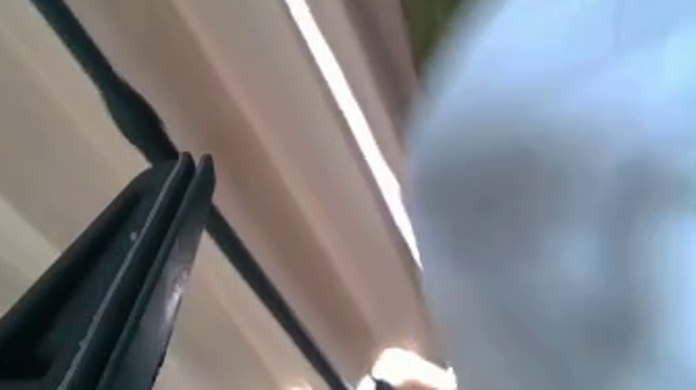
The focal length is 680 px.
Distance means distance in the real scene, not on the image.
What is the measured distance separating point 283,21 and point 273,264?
1.323ft

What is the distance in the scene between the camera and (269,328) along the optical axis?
3.630 feet

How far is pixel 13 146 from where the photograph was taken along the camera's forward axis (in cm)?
78.1

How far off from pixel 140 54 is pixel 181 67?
5.2 cm

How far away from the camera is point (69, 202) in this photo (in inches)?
33.52

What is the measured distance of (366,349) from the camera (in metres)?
1.26

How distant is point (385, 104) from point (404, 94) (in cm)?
3.5

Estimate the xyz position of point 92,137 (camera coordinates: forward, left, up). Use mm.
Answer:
(822, 298, 67)

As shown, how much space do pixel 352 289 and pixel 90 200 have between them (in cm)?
44.8

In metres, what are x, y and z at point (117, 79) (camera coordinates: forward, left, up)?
(0.556, 0.182, 0.091)

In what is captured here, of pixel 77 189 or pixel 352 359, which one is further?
pixel 352 359

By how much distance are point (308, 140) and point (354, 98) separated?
9.6 centimetres

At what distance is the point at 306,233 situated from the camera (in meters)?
1.03

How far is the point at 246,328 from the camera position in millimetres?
1124

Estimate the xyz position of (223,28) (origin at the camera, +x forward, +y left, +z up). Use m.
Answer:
(0.765, 0.136, 0.184)

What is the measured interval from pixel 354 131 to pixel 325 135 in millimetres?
38

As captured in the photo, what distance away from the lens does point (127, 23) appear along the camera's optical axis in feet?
2.41

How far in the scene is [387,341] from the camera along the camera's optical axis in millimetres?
1250

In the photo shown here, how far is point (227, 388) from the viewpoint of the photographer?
119.8 centimetres

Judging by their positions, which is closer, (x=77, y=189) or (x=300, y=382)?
(x=77, y=189)

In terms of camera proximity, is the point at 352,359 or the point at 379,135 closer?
the point at 379,135
